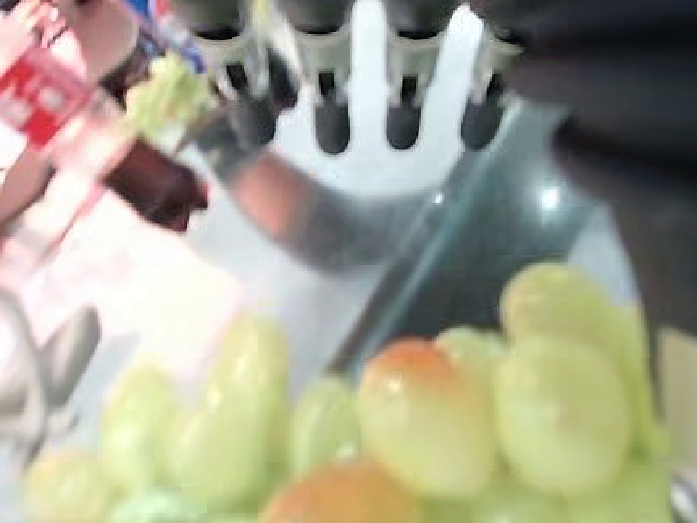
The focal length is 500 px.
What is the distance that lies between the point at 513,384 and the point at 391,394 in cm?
2.0

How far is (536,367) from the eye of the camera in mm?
80

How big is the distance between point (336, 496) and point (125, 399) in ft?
0.236

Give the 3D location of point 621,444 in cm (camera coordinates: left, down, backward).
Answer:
(-4.3, 2.9, -7.9)

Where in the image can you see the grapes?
[410,438]

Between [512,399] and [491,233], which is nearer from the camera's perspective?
[512,399]

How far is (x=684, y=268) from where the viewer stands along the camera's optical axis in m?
0.052

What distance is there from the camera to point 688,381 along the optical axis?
0.059 metres

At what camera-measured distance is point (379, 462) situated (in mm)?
78

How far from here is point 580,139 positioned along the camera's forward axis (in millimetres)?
60

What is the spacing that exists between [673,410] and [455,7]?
83mm

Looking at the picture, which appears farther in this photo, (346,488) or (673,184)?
(346,488)

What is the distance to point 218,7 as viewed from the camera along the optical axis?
0.323ft

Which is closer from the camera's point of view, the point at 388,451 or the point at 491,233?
the point at 388,451

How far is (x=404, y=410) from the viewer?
2.99 inches

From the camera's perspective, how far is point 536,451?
0.255ft

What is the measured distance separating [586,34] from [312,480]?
0.222 ft

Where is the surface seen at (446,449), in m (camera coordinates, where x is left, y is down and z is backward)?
(-0.015, 0.028, -0.076)
